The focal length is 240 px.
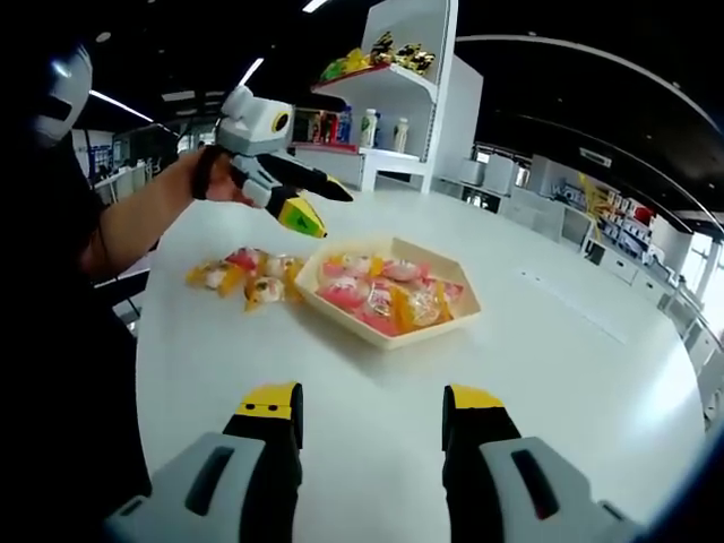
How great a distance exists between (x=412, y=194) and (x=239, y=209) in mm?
701

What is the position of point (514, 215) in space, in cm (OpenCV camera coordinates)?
(103.2, -41.1, 148.4)

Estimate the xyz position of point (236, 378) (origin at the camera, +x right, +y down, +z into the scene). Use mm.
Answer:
(-107, 85, 154)

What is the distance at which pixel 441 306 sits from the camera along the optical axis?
0.764 feet

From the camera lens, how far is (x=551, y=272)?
45.4cm

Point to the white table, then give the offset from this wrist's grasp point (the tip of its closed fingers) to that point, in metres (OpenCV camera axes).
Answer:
(566,373), offset (0.213, 0.063, 0.061)

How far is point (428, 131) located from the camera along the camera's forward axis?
0.91 metres

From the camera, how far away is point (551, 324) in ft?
0.90

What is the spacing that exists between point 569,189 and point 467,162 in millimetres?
4539

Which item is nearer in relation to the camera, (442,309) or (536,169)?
(442,309)

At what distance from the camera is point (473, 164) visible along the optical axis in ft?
7.20

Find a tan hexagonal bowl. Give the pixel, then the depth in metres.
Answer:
[465, 306], 0.257 metres

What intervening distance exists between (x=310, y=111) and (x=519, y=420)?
21.644 ft

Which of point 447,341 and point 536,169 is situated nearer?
point 447,341

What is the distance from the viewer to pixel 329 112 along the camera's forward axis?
3.562ft

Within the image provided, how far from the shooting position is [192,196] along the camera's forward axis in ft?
0.77

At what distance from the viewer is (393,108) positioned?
0.97 meters

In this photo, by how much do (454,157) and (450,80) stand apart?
1.05 meters

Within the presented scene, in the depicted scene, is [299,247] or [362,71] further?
[362,71]
